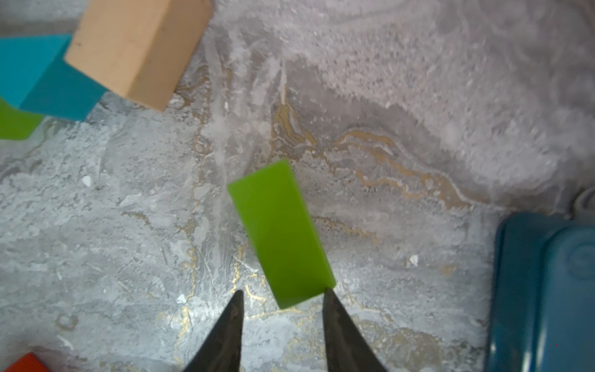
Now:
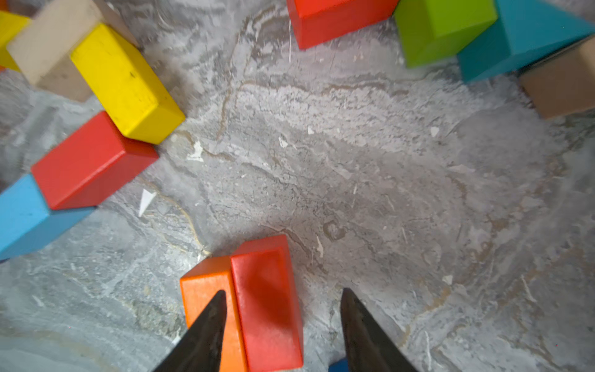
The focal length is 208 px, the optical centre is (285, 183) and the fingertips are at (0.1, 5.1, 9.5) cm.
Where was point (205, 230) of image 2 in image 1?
out of view
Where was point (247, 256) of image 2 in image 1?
out of view
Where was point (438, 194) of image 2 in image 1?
[126, 233]
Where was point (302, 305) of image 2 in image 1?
out of view
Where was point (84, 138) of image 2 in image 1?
out of view
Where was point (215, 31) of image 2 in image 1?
out of view
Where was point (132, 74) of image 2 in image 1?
out of view
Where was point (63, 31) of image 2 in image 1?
out of view
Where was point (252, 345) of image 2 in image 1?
out of view
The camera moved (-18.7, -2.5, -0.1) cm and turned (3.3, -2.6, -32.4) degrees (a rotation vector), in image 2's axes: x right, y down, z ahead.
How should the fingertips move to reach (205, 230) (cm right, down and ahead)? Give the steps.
Same point in image 1: out of view, so can't triangulate
Estimated depth ≈ 14.3 cm
Right of the camera ≈ -5.5 cm
Down from the camera ≈ 3.0 cm
From the fingertips = (right, down, depth) - fingertips = (-5.5, 3.0, 14.3) - (0.1, 5.1, 9.5) = (-5.6, -2.1, 4.8) cm
If I closed now, would that point be between the fingertips? no
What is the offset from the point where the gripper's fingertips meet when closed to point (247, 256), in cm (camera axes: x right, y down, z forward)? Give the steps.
Same point in image 1: out of view, so can't triangulate
Estimated depth ≈ 10.9 cm
Right of the camera ≈ -2.0 cm
Down from the camera ≈ 3.6 cm
From the fingertips = (right, down, depth) - fingertips = (-2.0, 3.6, 10.9) - (0.1, 5.1, 9.5) = (-2.1, -1.5, 1.4) cm
If I closed now, would that point be between the fingertips? no
